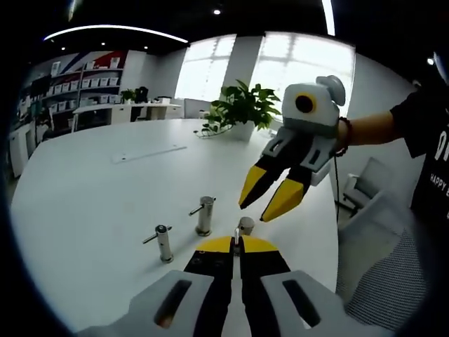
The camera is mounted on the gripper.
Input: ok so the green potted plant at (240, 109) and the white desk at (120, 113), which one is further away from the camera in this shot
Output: The white desk.
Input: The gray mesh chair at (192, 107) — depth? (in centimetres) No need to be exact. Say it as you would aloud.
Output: One hundred sixty-one centimetres.
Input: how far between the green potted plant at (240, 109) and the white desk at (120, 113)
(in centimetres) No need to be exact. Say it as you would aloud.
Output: Two hundred fifty-two centimetres.
